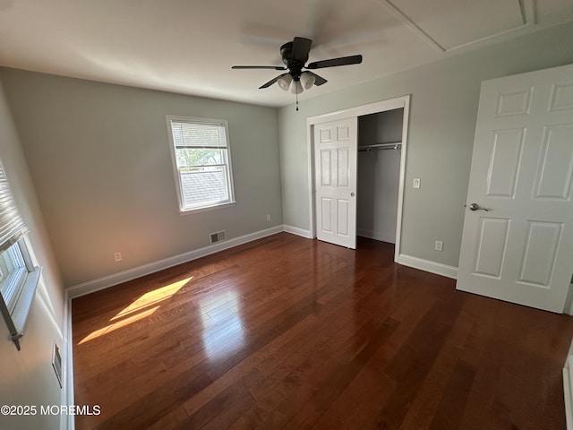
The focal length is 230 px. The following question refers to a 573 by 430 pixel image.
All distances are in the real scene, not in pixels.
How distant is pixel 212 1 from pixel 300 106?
2.71m

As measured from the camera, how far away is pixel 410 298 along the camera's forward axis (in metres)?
2.43

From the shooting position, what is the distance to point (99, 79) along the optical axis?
102 inches

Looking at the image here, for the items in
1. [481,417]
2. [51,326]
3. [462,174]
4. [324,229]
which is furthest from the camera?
[324,229]

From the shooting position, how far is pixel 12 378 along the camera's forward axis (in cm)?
90

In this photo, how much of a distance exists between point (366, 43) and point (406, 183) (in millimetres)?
1683

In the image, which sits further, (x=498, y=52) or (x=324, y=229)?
(x=324, y=229)

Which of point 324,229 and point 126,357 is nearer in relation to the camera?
point 126,357

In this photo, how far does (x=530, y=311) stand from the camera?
2182 millimetres

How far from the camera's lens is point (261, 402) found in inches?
56.9

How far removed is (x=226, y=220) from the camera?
158 inches

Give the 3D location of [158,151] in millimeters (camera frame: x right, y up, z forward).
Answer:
(-1762, 866, 3152)

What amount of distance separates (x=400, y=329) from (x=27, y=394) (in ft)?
7.71

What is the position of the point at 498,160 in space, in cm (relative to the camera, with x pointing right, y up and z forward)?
(202, 52, 219)

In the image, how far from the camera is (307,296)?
2.55 metres

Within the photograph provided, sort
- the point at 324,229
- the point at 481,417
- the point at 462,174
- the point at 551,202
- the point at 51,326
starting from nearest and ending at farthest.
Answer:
the point at 481,417, the point at 51,326, the point at 551,202, the point at 462,174, the point at 324,229

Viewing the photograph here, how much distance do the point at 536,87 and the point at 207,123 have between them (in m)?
3.75

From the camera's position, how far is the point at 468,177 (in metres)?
2.51

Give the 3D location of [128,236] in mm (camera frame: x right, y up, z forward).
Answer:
(-2089, -290, 3039)

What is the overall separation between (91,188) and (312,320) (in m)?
2.91

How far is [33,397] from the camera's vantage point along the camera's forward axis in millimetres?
1029

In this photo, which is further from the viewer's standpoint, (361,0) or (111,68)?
(111,68)

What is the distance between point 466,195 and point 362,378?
2.23m
